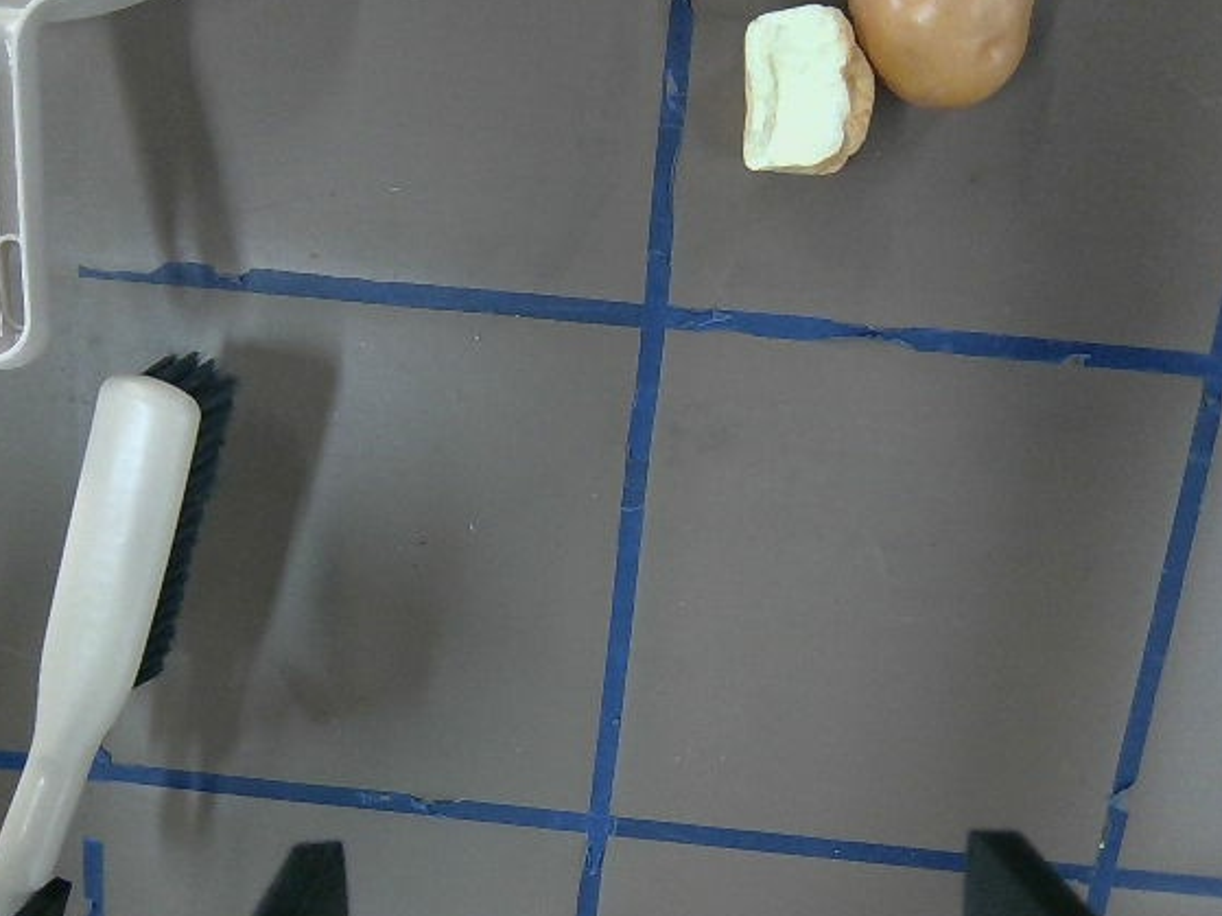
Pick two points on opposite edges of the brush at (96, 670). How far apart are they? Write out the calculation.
Physical span ≈ 22.6 cm
Edge pixels: (43, 884), (176, 357)
Span in the image = √((176 − 43)² + (884 − 357)²) = 544 px
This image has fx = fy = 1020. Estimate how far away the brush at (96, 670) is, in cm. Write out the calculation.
Depth = focal length × physical span / span in the image = 1020 × 22.6 / 544 = 42.4 cm
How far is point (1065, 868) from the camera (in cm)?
47.5
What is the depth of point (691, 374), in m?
0.435
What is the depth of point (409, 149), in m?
0.421
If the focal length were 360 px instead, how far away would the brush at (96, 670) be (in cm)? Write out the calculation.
Depth = focal length × physical span / span in the image = 360 × 22.6 / 544 = 15.0 cm
